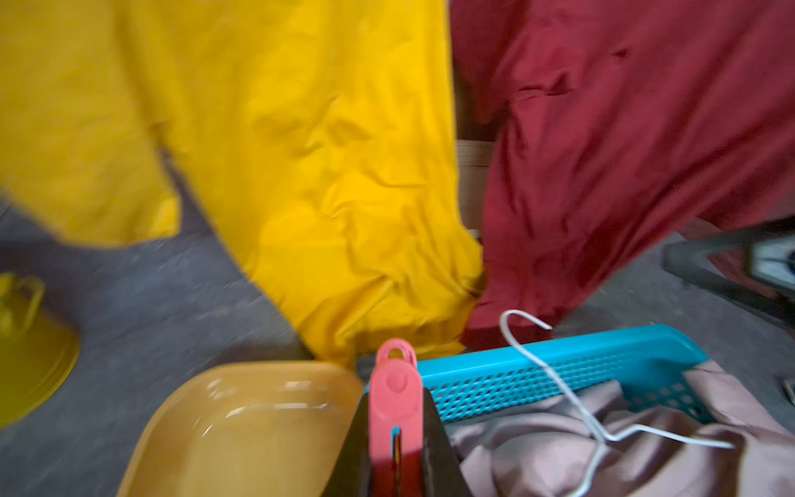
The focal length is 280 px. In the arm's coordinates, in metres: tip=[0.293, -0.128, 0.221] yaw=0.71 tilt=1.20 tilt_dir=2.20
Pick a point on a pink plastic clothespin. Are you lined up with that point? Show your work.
Pink plastic clothespin: pixel (393, 413)
Spot straight below the gripper: (395, 404)
Error right in the picture ≈ -0.007 m
Error up in the picture ≈ -0.010 m
Picture right, in the arm's axes = (cos(yaw), sin(yaw)) = (cos(0.71), sin(0.71)) = (0.758, 0.652)
Picture up, in the arm's axes = (-sin(yaw), cos(yaw)) = (-0.652, 0.758)
Move = error right × picture right + error up × picture up = -0.007 × (0.758, 0.652) + (-0.010) × (-0.652, 0.758) = (0.001, -0.012) m
Target = tip + move = (0.293, -0.128) + (0.001, -0.012) = (0.294, -0.140) m
Distance to move = √(0.001² + (-0.012)²) = 0.012 m
Lined up (within 0.02 m)? 0.012 < 0.02, so yes
